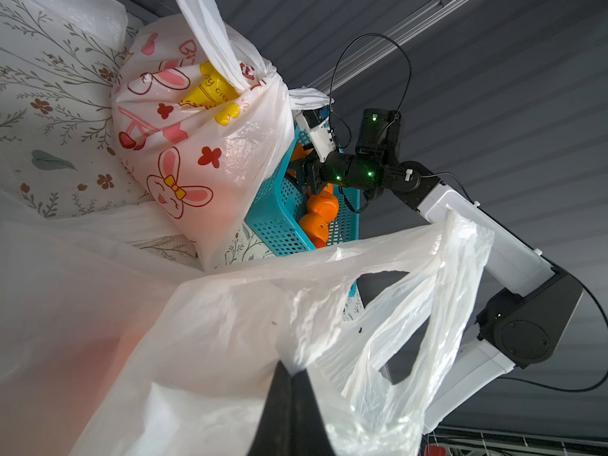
Q: Looking at this photo, what's the depth of the knot seen at (255,84)? No need to be exact.
A: About 273 millimeters
Q: Camera-to-spot at (254,160) range? No need to be exact.
A: About 289 millimeters
Q: Please determine how far apart the spot at (543,334) and the knot seen at (255,84) are. No need to be exact.
A: About 461 millimeters
